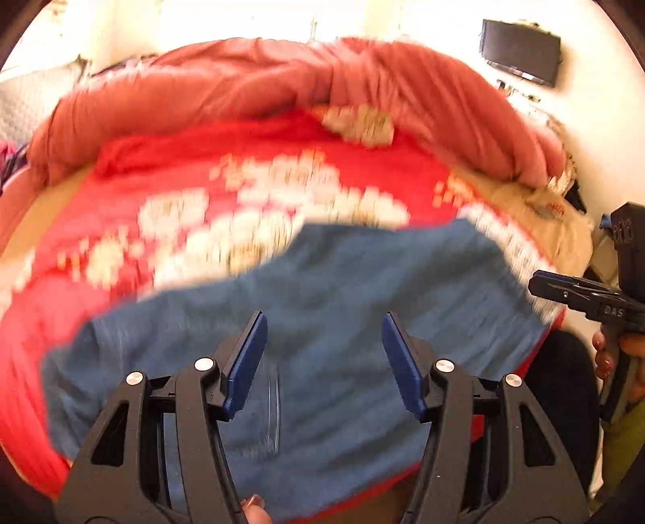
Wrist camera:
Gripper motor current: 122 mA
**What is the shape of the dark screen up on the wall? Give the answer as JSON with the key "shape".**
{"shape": "rectangular"}

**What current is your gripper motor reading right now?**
122 mA

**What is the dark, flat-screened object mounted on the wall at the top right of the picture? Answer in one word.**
Television

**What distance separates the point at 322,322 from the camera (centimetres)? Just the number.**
18.5

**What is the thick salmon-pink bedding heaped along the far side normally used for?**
Keeping warm in bed

